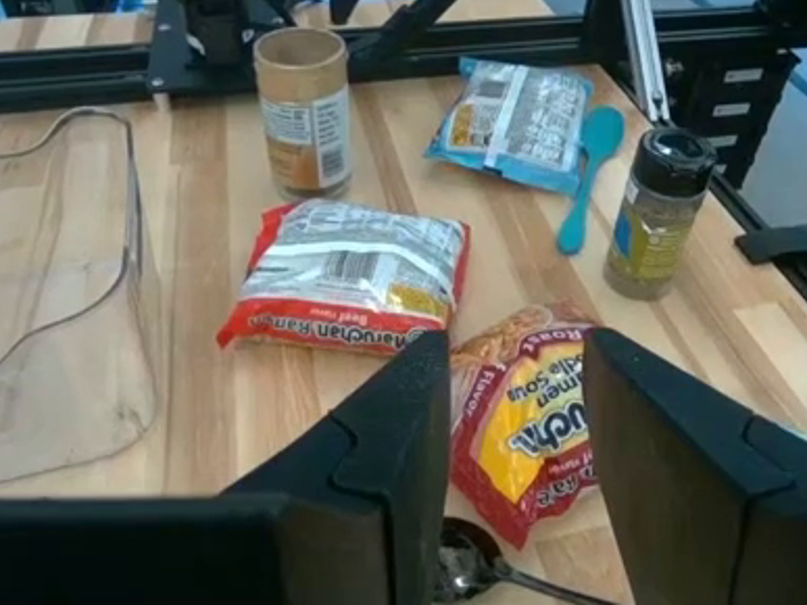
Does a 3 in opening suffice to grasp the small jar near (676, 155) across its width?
Yep
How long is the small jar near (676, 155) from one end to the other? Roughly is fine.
Roughly 4 in
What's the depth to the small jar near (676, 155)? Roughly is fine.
Roughly 15 in
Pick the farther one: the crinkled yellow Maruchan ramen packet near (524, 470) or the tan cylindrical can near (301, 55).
The tan cylindrical can
